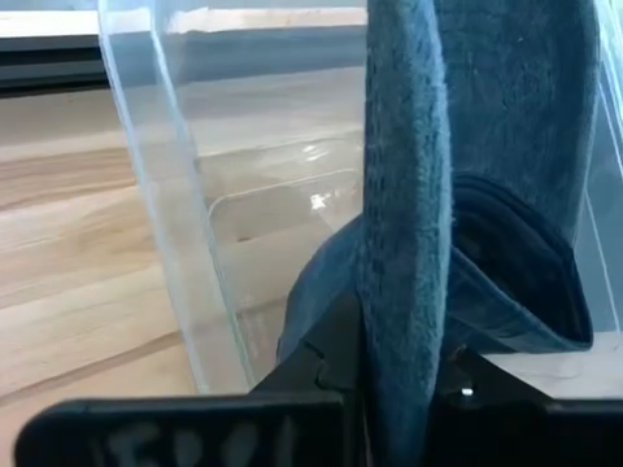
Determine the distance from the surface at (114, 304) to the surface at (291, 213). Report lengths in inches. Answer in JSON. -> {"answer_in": 5.1}
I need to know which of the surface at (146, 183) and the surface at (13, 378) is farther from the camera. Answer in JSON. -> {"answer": "surface at (146, 183)"}
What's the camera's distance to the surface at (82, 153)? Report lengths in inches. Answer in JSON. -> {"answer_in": 10.3}
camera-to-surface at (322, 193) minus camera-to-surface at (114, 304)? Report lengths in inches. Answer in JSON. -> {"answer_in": 2.9}
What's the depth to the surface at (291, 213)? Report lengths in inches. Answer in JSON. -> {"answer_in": 12.3}
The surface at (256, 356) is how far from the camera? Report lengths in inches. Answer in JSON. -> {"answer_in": 11.2}
